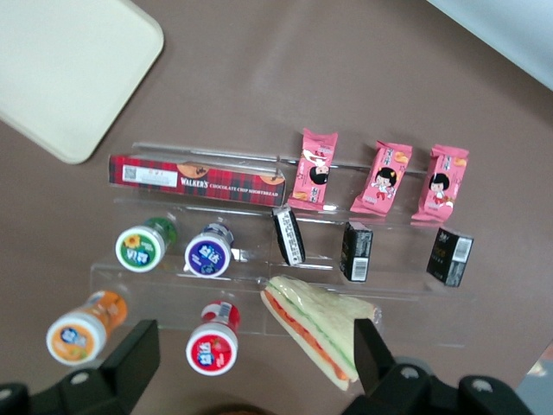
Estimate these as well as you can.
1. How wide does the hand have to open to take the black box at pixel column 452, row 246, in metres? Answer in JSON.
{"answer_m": 0.05}
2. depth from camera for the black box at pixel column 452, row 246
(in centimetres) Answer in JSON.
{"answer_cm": 45}
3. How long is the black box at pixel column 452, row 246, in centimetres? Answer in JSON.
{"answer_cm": 7}
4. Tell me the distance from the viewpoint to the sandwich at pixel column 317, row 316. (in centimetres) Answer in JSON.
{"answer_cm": 38}
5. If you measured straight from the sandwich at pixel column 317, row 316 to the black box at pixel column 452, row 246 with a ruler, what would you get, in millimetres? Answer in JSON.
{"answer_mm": 219}
